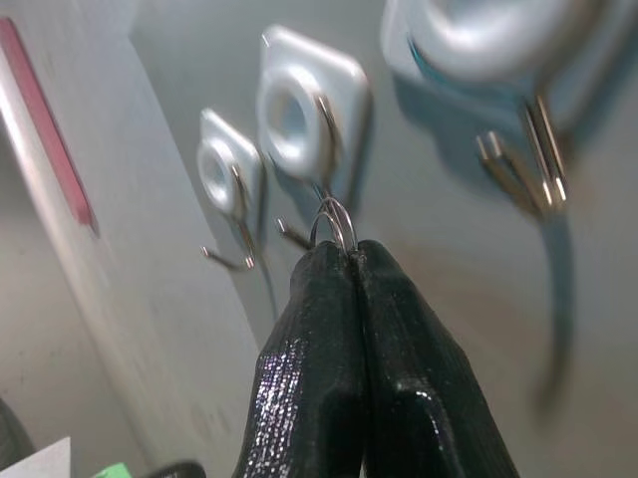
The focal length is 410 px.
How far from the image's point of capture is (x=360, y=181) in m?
0.115

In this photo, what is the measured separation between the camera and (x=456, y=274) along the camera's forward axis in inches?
3.97

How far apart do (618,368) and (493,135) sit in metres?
0.052

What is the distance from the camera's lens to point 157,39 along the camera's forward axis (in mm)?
189

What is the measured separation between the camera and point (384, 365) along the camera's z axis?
61 mm

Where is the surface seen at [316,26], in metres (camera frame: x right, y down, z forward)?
(-0.001, -0.056, 0.108)

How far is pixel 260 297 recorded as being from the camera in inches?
7.69

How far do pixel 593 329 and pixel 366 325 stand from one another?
0.048 m

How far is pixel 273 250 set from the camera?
16.8 cm

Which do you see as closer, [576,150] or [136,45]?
[576,150]

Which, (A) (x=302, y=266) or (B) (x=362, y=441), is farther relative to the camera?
(A) (x=302, y=266)

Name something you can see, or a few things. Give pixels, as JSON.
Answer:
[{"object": "thin silver ring", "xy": [333, 222]}]

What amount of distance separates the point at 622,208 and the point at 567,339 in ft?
0.101

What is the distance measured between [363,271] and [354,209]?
4.0cm

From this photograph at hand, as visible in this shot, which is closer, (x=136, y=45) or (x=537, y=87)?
(x=537, y=87)

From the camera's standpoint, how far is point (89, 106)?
0.329 metres

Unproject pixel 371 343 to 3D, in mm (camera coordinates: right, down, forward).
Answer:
(9, 18, 66)

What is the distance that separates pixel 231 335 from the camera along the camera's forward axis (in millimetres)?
251
